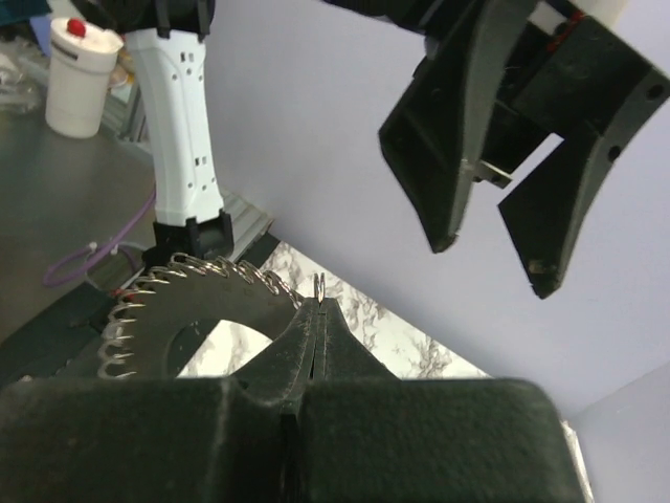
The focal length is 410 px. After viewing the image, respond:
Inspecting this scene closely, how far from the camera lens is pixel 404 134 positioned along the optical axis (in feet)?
0.716

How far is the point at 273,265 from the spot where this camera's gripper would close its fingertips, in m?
0.578

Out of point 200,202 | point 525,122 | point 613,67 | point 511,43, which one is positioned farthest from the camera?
point 200,202

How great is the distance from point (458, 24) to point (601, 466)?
0.864 metres

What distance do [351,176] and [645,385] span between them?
2.211 feet

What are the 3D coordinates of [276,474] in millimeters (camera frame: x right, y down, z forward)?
(-9, 32, 59)

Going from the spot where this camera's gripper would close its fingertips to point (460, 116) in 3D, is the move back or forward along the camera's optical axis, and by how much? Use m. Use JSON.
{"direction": "forward", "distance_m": 0.030}

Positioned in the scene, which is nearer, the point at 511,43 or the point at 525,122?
the point at 511,43

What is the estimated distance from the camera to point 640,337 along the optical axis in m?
0.738

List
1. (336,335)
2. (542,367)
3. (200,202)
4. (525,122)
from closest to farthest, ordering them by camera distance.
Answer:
(336,335)
(525,122)
(200,202)
(542,367)

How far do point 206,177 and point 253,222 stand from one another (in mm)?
307

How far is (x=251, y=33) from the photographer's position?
64.1 centimetres

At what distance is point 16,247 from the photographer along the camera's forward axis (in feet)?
1.616

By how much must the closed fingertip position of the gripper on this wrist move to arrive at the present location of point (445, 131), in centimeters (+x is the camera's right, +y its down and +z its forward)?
(5.7, -7.8, 4.6)

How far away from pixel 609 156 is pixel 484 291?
0.591 metres

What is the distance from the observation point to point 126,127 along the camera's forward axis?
0.732m

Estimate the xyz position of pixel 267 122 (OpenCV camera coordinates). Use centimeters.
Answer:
(-12.1, -22.7, 70.9)

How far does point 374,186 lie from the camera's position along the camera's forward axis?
0.719m

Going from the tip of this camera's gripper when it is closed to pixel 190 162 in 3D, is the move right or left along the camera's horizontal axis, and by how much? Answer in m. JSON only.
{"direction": "left", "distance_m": 0.153}

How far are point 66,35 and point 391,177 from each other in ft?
1.727

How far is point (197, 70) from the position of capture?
16.76 inches

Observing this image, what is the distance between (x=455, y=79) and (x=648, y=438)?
0.805m

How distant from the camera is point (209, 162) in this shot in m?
0.466

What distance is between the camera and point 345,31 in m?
0.607

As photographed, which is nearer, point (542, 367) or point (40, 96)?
point (40, 96)

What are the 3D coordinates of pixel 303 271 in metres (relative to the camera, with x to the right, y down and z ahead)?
(-0.063, 0.033, 0.746)

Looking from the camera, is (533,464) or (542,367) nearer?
(533,464)
